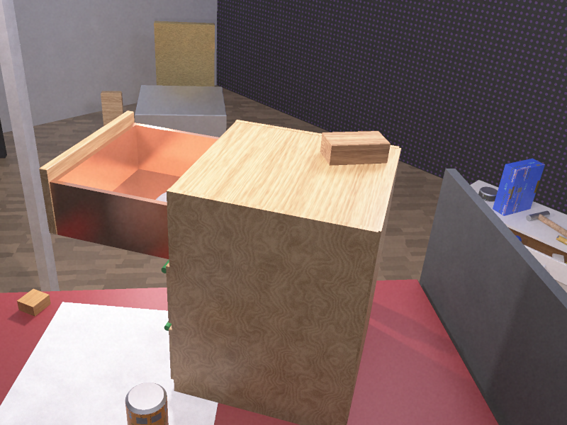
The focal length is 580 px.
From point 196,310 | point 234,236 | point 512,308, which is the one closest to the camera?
point 234,236

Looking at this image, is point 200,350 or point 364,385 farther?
point 364,385

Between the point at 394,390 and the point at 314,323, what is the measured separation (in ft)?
0.893

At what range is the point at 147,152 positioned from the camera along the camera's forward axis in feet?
3.366

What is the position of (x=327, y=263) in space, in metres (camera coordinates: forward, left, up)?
(0.729, -0.056, -0.064)

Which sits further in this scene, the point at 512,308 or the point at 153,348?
the point at 153,348

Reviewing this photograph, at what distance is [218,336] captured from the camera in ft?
2.757

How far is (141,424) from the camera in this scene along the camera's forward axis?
73.2 centimetres

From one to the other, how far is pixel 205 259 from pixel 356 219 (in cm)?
21.4

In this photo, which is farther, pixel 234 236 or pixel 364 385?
pixel 364 385

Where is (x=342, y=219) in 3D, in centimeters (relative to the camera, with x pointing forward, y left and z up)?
(70.9, -7.3, -0.9)

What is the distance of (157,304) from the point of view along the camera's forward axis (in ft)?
3.636

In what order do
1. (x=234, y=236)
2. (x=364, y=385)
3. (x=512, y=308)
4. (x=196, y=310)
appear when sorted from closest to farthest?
(x=234, y=236)
(x=196, y=310)
(x=512, y=308)
(x=364, y=385)

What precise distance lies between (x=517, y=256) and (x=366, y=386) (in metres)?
0.324

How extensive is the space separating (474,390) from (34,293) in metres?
0.810

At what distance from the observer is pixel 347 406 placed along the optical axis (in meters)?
0.845

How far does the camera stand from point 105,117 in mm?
2751

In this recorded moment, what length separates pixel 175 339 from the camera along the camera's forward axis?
86.8 cm

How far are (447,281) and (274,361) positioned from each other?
1.457ft

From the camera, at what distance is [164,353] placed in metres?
0.996

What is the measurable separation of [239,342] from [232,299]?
0.076 m

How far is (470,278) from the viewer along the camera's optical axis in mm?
1024

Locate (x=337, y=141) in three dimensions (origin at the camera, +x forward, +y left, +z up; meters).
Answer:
(0.839, -0.079, 0.104)
